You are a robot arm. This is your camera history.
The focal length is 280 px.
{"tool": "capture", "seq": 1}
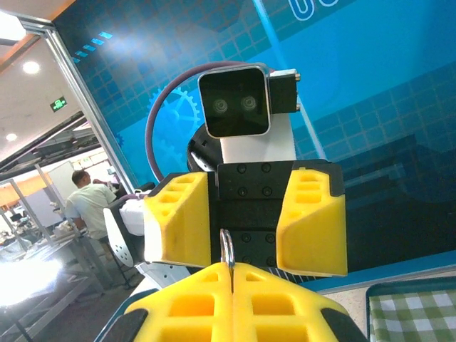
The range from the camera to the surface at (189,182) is 0.165 m.
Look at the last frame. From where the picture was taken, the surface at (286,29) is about 0.598 m away.
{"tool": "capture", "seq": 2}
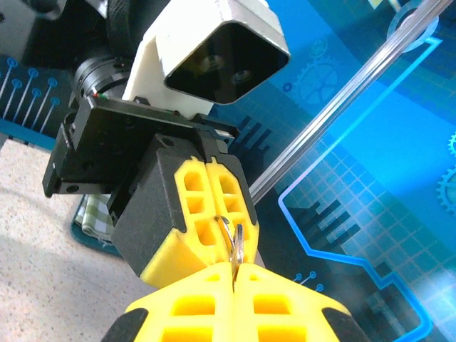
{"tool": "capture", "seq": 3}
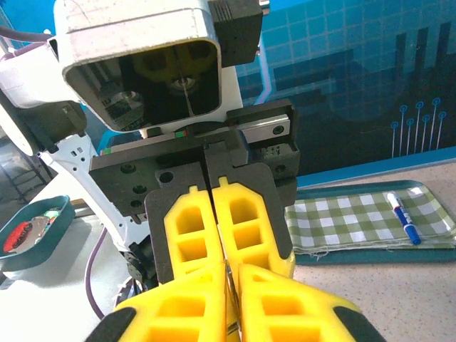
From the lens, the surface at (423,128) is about 0.694 m away.
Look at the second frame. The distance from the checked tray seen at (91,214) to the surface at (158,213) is 0.496 m.
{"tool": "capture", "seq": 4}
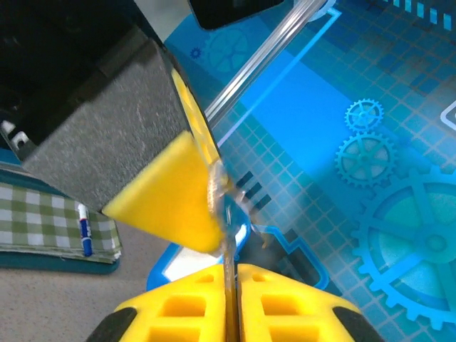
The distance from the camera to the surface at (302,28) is 0.769 m.
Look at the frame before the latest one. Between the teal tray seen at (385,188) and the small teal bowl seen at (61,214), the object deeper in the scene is the small teal bowl.
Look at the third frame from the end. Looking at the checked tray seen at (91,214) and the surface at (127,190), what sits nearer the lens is the surface at (127,190).
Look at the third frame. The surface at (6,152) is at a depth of 2.615 m.
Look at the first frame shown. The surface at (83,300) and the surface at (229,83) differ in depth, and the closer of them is the surface at (229,83).
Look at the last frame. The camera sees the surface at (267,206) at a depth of 0.715 m.
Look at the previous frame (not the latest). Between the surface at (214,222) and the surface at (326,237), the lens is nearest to the surface at (214,222).
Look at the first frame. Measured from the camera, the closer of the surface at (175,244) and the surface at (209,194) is the surface at (175,244).
